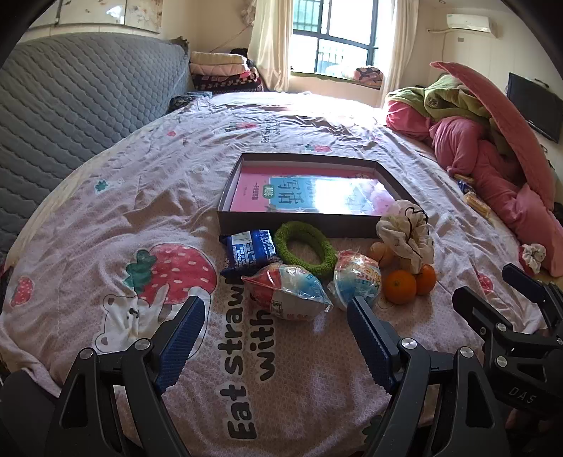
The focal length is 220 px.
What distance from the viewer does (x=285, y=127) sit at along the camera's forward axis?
67.9 cm

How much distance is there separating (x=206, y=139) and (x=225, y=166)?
19.1 cm

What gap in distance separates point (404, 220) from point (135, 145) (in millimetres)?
722

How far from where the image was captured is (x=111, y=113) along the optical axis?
1.908 ft

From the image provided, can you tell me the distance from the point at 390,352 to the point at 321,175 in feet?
1.303

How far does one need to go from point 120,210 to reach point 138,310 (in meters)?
0.206

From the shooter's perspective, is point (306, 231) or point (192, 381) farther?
point (306, 231)

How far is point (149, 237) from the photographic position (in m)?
0.256

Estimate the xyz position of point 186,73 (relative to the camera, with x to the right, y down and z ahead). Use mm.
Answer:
(-747, -1254, 1299)

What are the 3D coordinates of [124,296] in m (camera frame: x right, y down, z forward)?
(-0.175, 0.073, 0.190)

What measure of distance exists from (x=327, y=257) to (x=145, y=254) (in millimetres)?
217

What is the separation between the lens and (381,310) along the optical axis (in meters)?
0.207

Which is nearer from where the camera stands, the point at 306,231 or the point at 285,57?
the point at 306,231

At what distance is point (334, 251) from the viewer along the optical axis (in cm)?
24.1

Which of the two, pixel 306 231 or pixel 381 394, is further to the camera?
pixel 306 231

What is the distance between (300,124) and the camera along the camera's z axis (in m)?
0.741

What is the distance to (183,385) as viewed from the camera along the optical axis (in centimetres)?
13.5

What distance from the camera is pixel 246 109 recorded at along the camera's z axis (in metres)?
0.865

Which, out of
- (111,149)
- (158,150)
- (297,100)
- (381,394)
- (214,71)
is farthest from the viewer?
(214,71)

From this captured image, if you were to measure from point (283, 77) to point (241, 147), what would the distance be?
7.782 feet

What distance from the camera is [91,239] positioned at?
23.2 centimetres

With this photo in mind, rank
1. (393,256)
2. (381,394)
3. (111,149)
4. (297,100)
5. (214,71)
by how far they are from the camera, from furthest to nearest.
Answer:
(214,71) → (297,100) → (111,149) → (393,256) → (381,394)

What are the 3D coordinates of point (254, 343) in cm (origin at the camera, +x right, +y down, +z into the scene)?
(-2.4, 10.3, 17.6)
